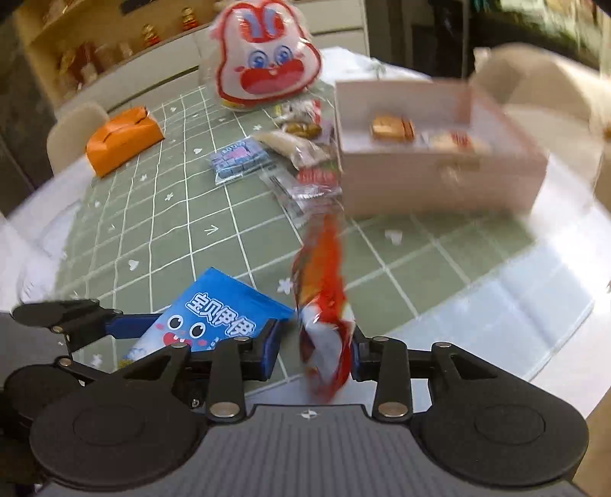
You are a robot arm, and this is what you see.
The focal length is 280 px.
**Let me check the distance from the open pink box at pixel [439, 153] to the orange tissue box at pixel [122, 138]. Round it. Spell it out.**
twenty inches

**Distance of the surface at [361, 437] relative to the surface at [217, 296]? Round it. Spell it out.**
seven inches

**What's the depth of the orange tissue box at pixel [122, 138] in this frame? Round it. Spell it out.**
sixteen inches

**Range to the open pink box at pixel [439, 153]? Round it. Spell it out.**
eight inches

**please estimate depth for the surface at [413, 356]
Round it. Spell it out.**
three inches

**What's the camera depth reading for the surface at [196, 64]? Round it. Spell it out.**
forty-one inches

